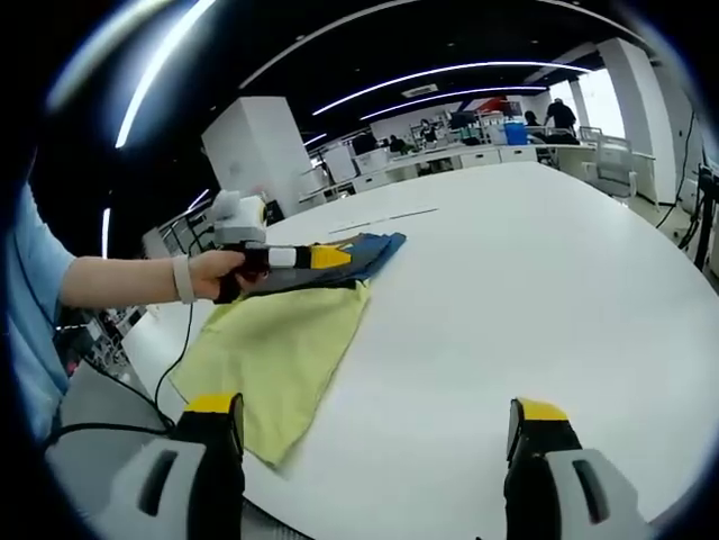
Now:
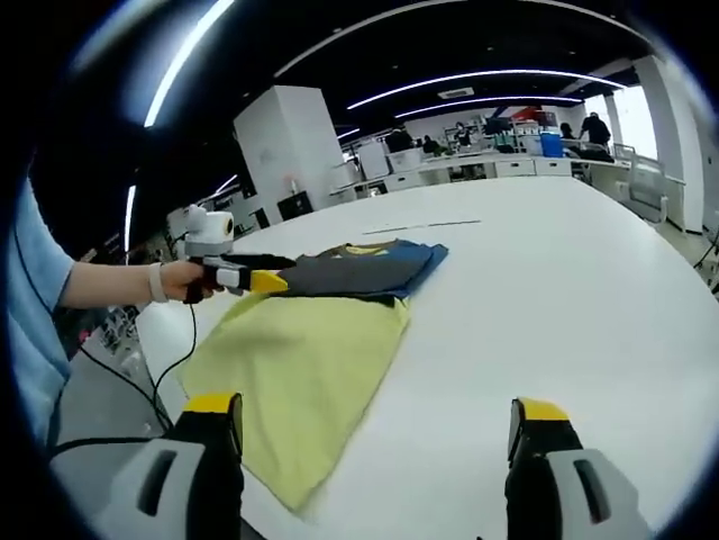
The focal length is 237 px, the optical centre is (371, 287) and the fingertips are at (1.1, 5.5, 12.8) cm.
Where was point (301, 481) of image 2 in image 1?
[281, 440]
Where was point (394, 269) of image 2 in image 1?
[357, 258]
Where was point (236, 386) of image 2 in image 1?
[226, 380]
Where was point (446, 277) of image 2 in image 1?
[404, 262]
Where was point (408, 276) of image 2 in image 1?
[368, 261]
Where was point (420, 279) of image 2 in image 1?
[379, 263]
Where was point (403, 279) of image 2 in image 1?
[364, 264]
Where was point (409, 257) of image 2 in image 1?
[370, 246]
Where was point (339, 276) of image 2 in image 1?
[309, 269]
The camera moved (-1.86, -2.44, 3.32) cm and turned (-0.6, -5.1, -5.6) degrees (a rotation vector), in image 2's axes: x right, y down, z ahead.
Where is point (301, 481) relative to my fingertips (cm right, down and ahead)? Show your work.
Same point in image 1: (281, 440)
Lens distortion: too large to triangulate
Depth by eye: about 11.9 cm
Right of the camera: about -4.9 cm
Down from the camera: about 13.5 cm
From the fingertips = (right, down, depth) - fingertips = (-4.9, 13.5, 11.9) - (1.1, 5.5, 12.8) = (-6.0, 8.0, -0.9) cm
Between the fingers? no
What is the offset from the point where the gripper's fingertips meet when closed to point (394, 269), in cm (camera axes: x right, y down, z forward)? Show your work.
Same point in image 1: (357, 258)
Lens distortion: small
With the camera's turn undone = (357, 258) rotated by (0.6, 5.1, 5.6) degrees = (381, 255)
Shift in y = 255 - 269 = -14 px
Pixels from centre = 255 - 287 = -32 px
Depth = (focal length * move down - pixels from centre * move ahead) / shift = (237 * (-2.44) - (-32) * 3.32) / (-14) = (-578.28 - (-106.24)) / (-14) = -472.04 / (-14) = 33.7 cm
Right of the camera = (x - centre x) * depth / focal length = (394 - 371) * 33.7 / 237 = 3.3 cm
Down from the camera = (y - centre y) * depth / focal length = (269 - 287) * 33.7 / 237 = -2.6 cm
From the fingertips = (right, down, depth) - fingertips = (3.3, -2.6, 33.7) - (1.1, 5.5, 12.8) = (2.2, -8.1, 20.9) cm
Between the fingers? no
